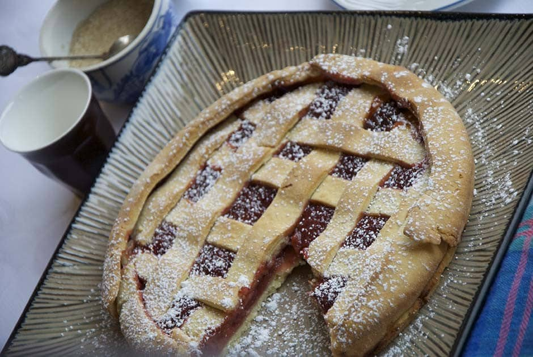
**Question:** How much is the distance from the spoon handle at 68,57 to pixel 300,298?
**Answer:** 26.7 centimetres

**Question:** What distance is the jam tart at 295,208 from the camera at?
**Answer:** 50.0 centimetres

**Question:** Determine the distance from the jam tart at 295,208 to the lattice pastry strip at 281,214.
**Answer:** 1.0 centimetres

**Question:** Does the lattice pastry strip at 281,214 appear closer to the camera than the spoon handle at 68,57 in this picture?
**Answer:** yes

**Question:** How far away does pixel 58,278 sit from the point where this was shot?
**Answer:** 54.1 centimetres

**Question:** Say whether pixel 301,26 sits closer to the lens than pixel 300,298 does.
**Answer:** no

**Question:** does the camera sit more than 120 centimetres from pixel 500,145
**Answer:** no

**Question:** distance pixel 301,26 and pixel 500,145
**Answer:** 18.7 centimetres

